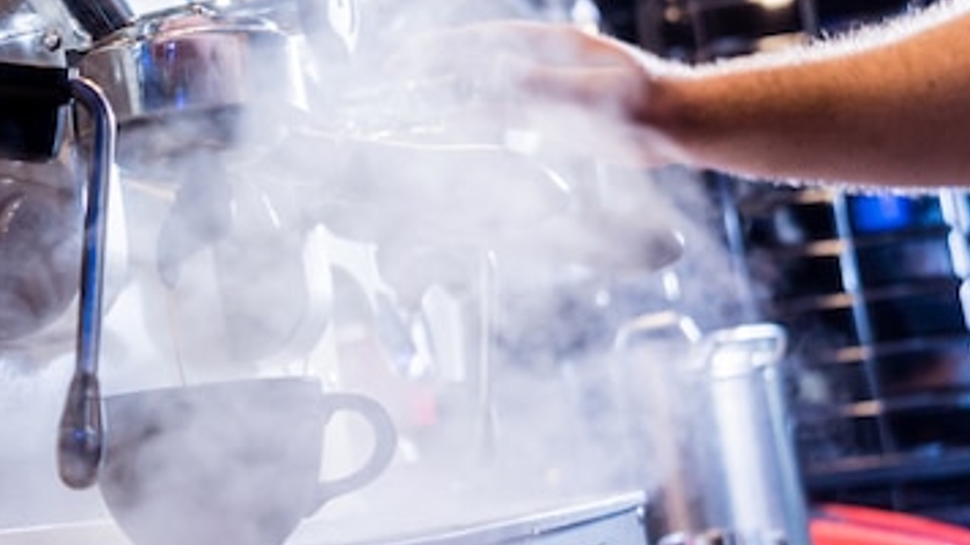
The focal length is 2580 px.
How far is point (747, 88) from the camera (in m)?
1.31
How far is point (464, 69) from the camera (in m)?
1.30
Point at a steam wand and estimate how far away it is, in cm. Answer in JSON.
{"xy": [25, 83], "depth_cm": 97.6}
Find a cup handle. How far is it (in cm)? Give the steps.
Position in the image: (377, 445)
Endpoints: (320, 508), (371, 399)
Size in pixels = √((371 − 320)² + (508 − 399)²) = 120 px
Actual size ≈ 4.6 cm
Depth = focal length × actual size / size in pixels = 2580 × 4.6 / 120 = 98.9 cm
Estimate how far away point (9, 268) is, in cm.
110.8
